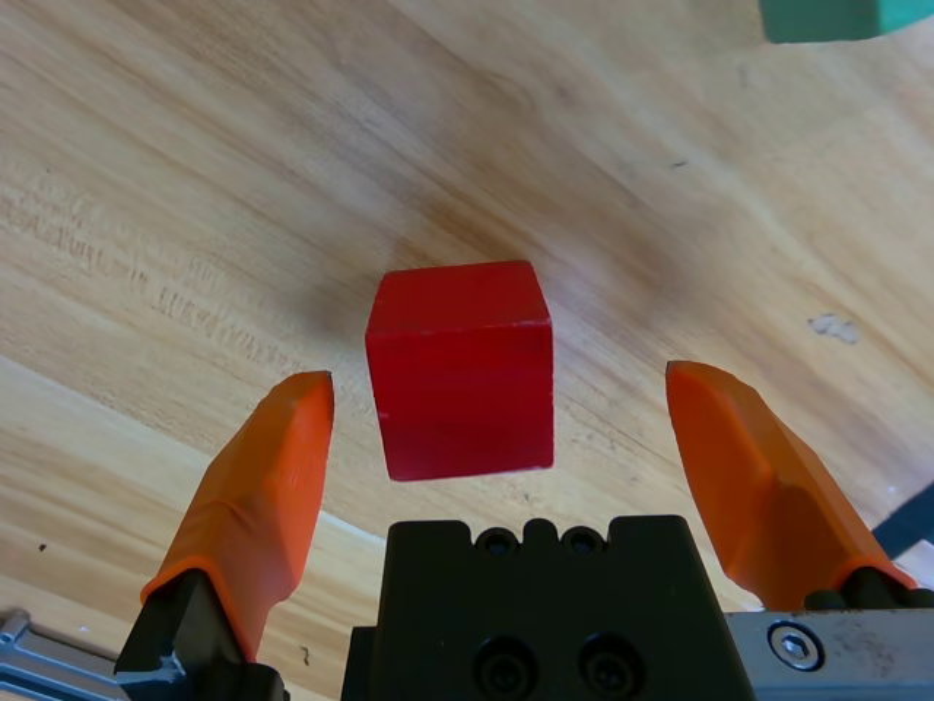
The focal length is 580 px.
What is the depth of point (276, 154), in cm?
14.2
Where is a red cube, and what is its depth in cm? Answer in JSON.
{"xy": [460, 365], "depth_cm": 12.3}
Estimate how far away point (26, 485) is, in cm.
18.7
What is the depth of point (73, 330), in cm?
16.2
